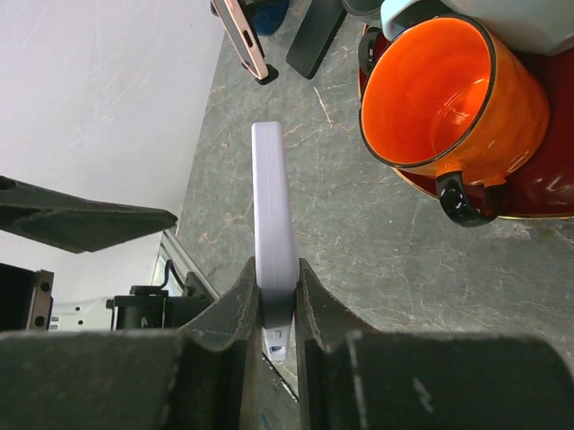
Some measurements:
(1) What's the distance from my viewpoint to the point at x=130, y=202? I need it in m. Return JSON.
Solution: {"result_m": 0.766}
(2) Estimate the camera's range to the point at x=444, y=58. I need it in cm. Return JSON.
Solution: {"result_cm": 22.7}
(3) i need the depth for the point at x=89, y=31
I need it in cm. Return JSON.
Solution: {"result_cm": 63.1}
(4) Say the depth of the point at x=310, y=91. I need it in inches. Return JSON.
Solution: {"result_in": 17.0}
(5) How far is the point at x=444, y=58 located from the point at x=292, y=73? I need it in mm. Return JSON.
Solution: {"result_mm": 272}
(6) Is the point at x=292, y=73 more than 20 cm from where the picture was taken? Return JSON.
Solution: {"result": true}
